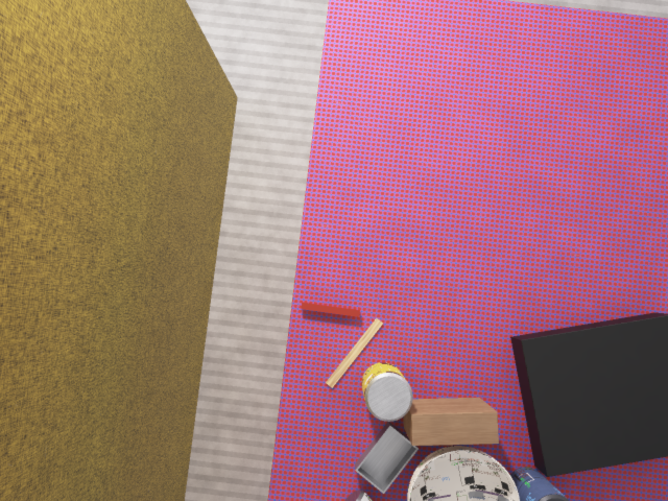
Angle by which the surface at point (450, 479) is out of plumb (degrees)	90
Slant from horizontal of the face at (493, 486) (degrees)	52
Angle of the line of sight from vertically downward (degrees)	4
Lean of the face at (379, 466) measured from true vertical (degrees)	90
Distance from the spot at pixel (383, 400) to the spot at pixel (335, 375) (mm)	131
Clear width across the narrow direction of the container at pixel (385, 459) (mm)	55
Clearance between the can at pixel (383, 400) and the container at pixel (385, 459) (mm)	28
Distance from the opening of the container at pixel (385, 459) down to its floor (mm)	27
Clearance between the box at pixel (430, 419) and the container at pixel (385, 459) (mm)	8
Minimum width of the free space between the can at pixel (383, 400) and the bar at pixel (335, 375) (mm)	28
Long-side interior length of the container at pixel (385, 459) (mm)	89
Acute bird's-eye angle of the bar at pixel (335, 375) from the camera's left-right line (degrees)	51
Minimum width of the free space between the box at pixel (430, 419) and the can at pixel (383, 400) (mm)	7
